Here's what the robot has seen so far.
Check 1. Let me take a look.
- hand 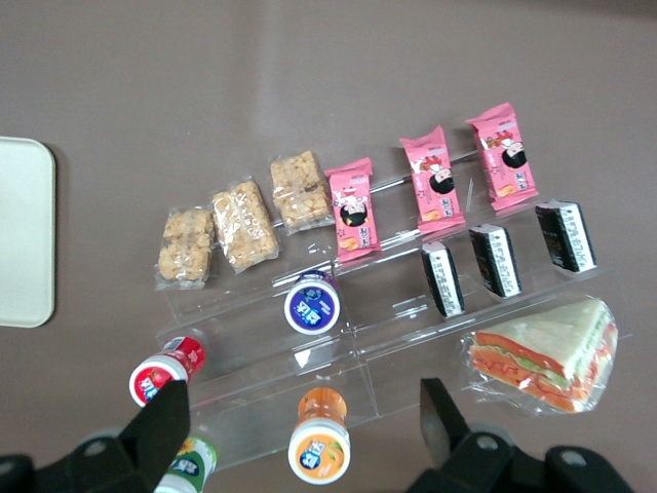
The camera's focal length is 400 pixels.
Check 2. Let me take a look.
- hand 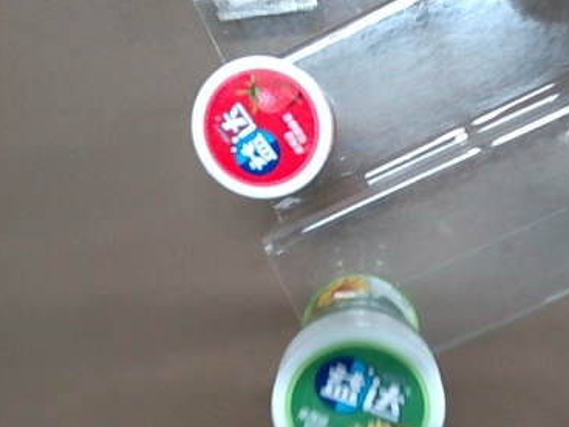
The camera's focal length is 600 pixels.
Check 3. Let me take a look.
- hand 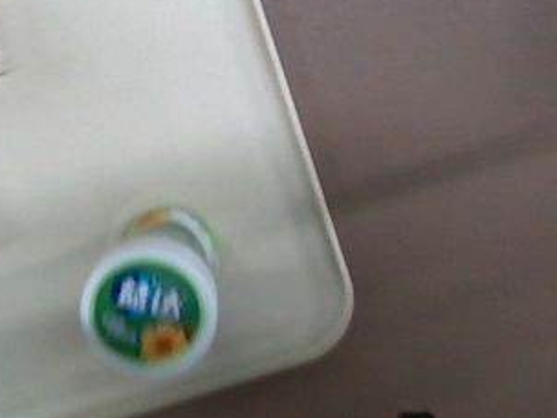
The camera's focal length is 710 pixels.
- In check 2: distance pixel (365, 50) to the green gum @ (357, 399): 27.1 centimetres
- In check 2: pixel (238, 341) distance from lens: 43.0 centimetres
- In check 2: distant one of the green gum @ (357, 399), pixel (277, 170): pixel (277, 170)
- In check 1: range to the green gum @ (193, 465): 40.3 centimetres
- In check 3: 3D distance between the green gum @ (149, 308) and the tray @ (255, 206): 10.7 centimetres
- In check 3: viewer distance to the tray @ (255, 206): 35.8 centimetres
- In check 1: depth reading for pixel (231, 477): 60.2 centimetres
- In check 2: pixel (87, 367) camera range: 44.8 centimetres
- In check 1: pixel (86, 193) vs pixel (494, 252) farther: pixel (86, 193)
